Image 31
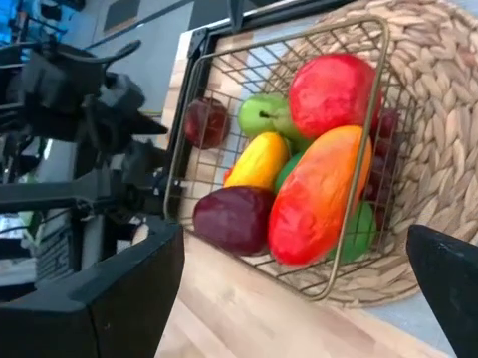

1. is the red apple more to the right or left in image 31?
Right
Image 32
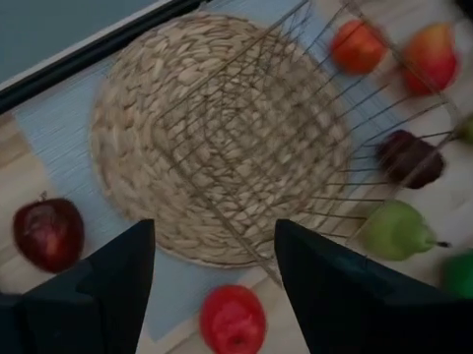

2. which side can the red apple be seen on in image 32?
Left
